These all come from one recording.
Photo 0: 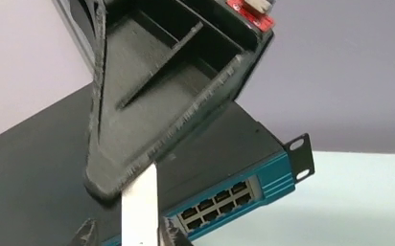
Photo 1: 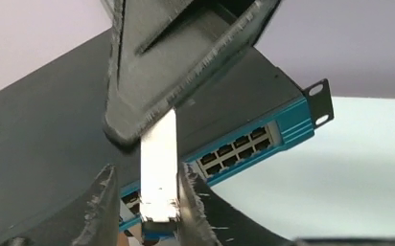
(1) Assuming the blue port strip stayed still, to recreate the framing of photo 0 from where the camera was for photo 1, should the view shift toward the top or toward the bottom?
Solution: toward the top
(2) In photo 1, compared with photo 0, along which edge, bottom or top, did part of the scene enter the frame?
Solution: bottom
